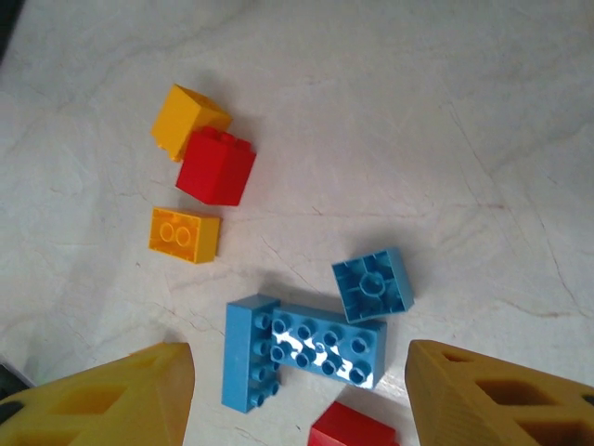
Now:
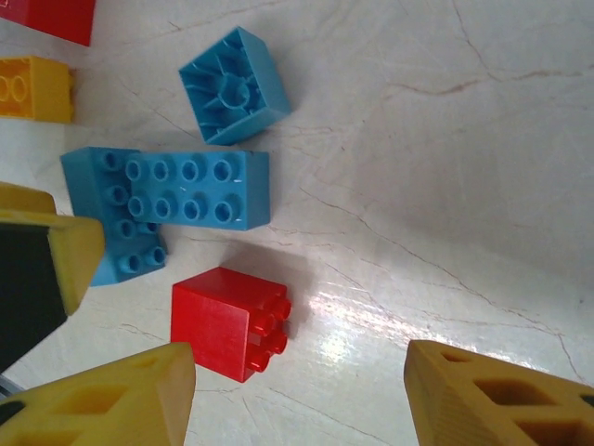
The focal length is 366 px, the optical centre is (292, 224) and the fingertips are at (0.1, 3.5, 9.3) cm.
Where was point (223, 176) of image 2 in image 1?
[359, 350]
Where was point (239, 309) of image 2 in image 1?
out of view
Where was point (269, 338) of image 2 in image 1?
out of view
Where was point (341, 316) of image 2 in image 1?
out of view
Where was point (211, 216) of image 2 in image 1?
[345, 376]
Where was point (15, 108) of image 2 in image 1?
[176, 249]
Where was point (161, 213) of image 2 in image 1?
[300, 364]
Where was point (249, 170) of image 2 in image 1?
[377, 344]
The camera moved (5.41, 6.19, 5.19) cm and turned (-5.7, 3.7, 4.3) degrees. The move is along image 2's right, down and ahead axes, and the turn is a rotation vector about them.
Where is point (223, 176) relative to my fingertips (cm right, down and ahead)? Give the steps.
Match in image 1: (359, 350)
Lens distortion: small
Without the rotation = (359, 350) rotated by (5.7, -3.7, -4.3) degrees = (341, 305)
Disparity in y = 305 − 176 = 129 px
Pixels from centre = 305 − 224 = 81 px
Depth = (focal length × move down − pixels from centre × move ahead) ÷ disparity = (366 × 6.19 − 81 × 5.19) ÷ 129 = (2265.54 − 420.39) ÷ 129 = 1845.15 ÷ 129 = 14.3 cm
Right of the camera = (x − centre x) × depth ÷ focal length = (223 − 292) × 14.3 ÷ 366 = -2.7 cm
Down from the camera = (y − centre y) × depth ÷ focal length = (176 − 224) × 14.3 ÷ 366 = -1.9 cm
Offset = (right, down, depth) − fingertips = (-2.7, -1.9, 14.3) − (0.1, 3.5, 9.3) = (-2.8, -5.4, 5.0) cm
Between the fingers? no
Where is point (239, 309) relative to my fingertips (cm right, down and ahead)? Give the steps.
Match in image 1: out of view, so can't triangulate
Estimated depth ≈ 13.7 cm
Right of the camera = (x − centre x) × depth ÷ focal length = (239 − 292) × 13.7 ÷ 366 = -2.0 cm
Down from the camera = (y − centre y) × depth ÷ focal length = (309 − 224) × 13.7 ÷ 366 = 3.2 cm
Offset = (right, down, depth) − fingertips = (-2.0, 3.2, 13.7) − (0.1, 3.5, 9.3) = (-2.1, -0.3, 4.4) cm
Between the fingers? no
